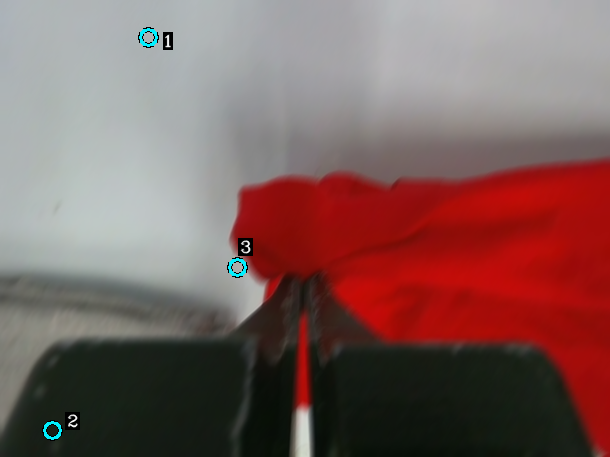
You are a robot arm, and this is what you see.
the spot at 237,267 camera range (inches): 11.2
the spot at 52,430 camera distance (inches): 1.2
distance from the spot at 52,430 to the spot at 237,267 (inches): 10.1
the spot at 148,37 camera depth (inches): 9.5
